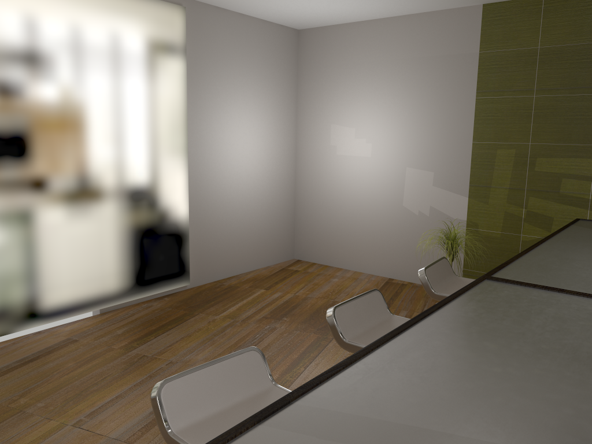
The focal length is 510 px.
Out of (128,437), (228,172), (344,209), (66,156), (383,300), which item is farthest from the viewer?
(344,209)

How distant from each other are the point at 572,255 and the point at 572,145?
306cm

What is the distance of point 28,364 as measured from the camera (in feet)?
11.1

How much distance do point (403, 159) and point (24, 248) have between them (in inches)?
142

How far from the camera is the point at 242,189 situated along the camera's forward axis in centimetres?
557

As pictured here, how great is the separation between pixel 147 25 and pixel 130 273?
2.15 m

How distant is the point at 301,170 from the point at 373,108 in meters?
1.19

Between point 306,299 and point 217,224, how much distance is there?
4.11ft

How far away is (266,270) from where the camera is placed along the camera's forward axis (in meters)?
5.85

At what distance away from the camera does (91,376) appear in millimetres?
3246

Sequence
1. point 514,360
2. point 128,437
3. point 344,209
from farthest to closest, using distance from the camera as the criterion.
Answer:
1. point 344,209
2. point 128,437
3. point 514,360

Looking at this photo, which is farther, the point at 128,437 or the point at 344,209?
the point at 344,209

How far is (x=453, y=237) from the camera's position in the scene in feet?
13.1

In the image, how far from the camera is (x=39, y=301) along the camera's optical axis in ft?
12.9

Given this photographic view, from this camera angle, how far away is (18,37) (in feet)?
11.7

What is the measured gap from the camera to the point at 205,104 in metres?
5.02

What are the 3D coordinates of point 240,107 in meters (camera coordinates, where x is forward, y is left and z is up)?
(5.40, 0.58, 1.21)

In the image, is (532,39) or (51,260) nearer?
(51,260)

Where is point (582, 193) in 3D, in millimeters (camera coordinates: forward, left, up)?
(4397, -2457, 245)

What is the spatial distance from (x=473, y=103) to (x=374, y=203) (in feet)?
4.80

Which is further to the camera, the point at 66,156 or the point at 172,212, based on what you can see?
the point at 172,212

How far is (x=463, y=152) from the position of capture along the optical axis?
16.4 feet

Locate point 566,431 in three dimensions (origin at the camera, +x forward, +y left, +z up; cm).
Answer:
(71, -37, -29)
